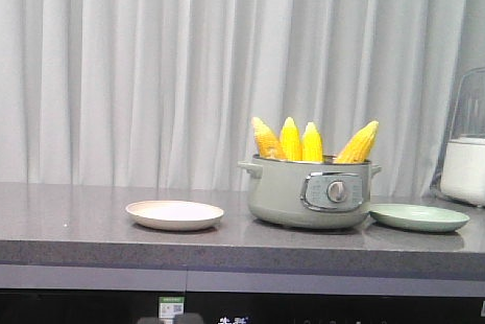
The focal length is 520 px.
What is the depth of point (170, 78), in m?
1.421
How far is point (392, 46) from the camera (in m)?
1.428
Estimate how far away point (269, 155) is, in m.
1.033
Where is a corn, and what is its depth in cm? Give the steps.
Pixel: (269, 147)
Opposite edges: (259, 118), (273, 158)
Size in the image = √((273 − 259)² + (158 − 118)²) = 42 px
Physical size ≈ 8.3 cm
Depth = focal length × physical size / size in the image = 520 × 8.3 / 42 = 102.8 cm
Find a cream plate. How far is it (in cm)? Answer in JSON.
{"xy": [147, 215], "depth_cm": 103.3}
